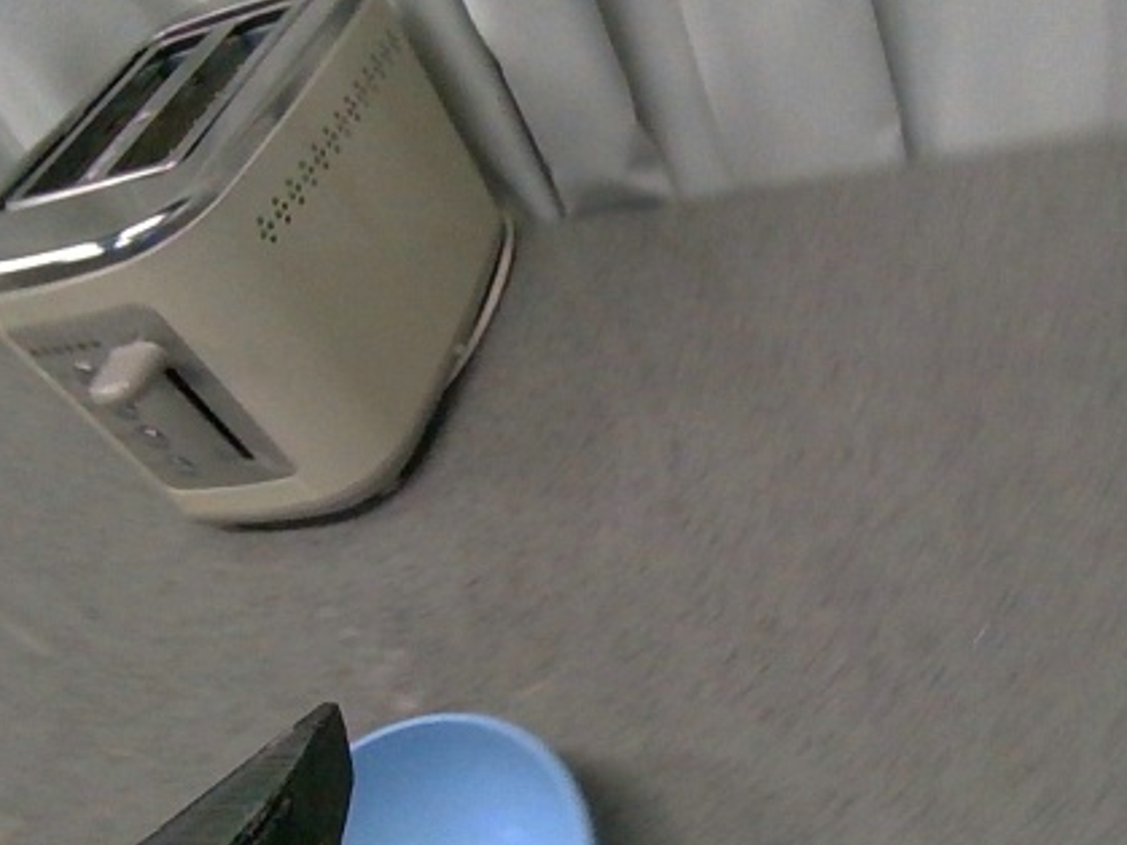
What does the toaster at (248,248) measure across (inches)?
9

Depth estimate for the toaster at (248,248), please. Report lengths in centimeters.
44

